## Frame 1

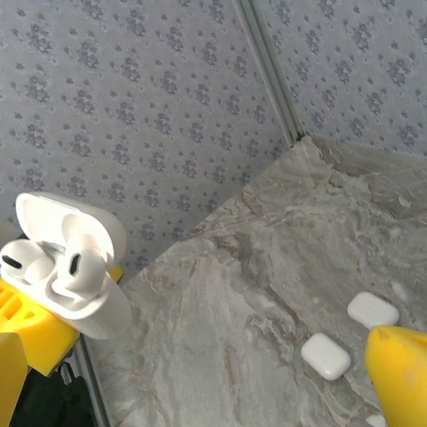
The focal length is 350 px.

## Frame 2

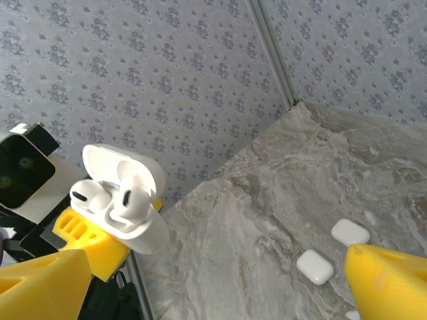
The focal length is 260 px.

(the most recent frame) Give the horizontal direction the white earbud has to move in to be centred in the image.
Right
